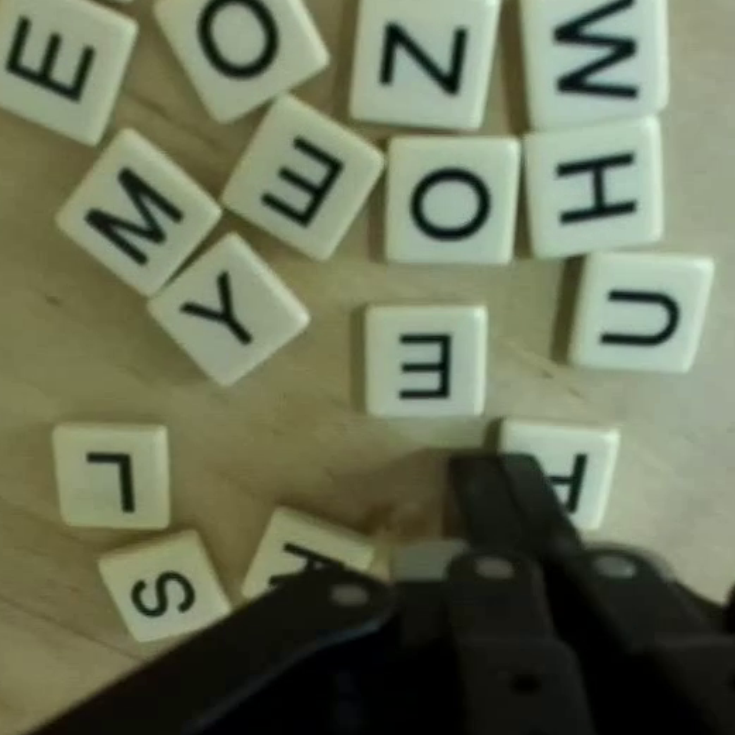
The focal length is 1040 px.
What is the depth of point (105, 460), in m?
0.172
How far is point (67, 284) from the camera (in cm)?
16.3
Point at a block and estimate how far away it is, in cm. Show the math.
Pixel: (233, 17)
Endpoints: (181, 64), (300, 0)
Size in pixels = sqrt((300 - 181)^2 + (64 - 0)^2) = 135 px
Real size ≈ 1.9 cm
Distance = focal length * real size / size in pixels = 1040 * 1.9 / 135 = 14.6 cm
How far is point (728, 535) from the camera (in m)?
0.177
